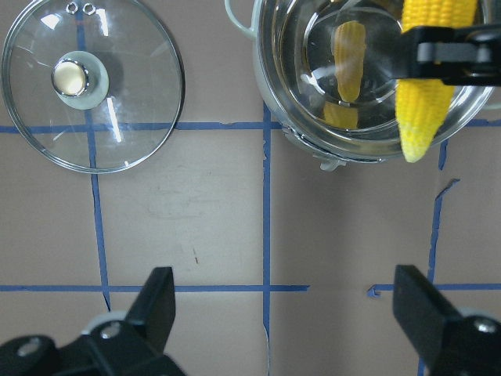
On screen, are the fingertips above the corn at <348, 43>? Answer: no
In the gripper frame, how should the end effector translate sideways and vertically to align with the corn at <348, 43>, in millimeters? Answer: right by 90 millimeters, up by 148 millimeters
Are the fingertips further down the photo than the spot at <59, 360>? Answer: no
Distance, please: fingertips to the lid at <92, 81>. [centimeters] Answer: ~38.3 centimeters
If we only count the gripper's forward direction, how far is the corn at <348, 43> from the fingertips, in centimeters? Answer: ~31.3 centimeters
